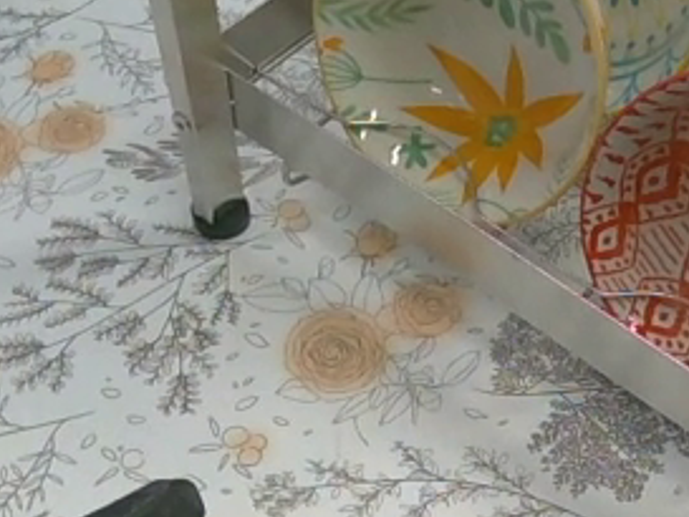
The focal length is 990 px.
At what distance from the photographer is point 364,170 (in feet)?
1.151

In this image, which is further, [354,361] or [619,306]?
[354,361]

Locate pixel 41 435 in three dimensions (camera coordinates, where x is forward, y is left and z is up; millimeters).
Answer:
(371, 108, -64)

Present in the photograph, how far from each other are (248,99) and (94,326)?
10.6 cm

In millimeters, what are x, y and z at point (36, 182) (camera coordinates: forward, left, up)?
(441, 126, 30)

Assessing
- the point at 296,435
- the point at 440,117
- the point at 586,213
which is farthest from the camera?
the point at 440,117

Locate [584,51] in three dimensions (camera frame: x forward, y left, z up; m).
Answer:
(0.342, -0.083, 0.071)

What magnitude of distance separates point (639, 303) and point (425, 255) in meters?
0.102

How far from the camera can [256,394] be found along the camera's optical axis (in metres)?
0.378

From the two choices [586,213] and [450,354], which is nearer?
[586,213]

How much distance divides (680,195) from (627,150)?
0.099 feet

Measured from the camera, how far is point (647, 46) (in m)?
0.386

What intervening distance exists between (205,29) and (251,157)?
0.105m

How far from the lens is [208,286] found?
408 mm

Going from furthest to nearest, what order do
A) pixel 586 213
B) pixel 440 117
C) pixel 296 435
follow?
pixel 440 117 > pixel 296 435 > pixel 586 213

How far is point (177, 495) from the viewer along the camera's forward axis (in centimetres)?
14.6

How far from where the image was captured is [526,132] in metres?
0.375

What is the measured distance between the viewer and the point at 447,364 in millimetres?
383

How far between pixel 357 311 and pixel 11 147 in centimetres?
16.8

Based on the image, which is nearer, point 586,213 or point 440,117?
point 586,213

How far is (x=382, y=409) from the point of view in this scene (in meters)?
0.372

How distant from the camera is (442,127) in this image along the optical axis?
1.295ft

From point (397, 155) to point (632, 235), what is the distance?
0.322 ft
